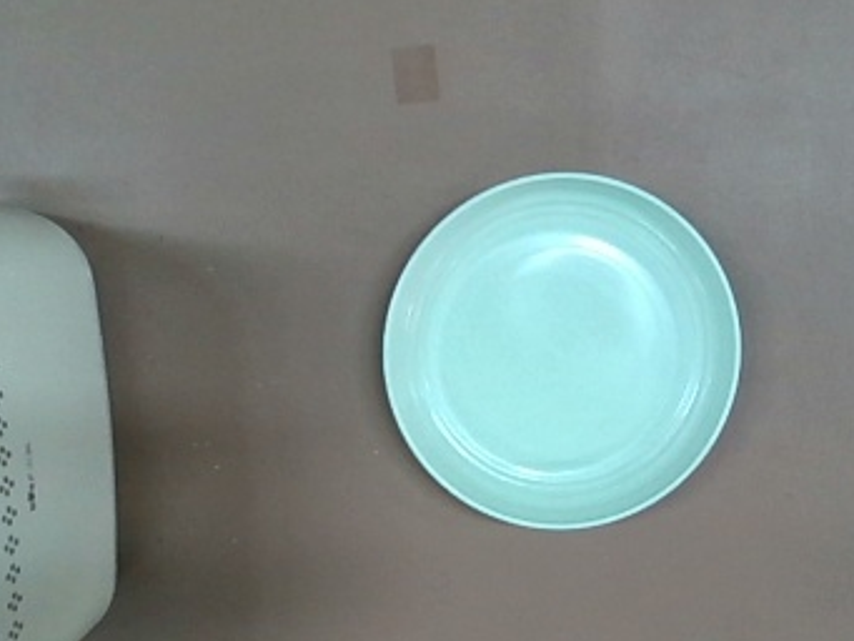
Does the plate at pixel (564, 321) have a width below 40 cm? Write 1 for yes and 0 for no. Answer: 1
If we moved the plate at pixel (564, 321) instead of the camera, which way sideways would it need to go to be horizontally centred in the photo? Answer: left
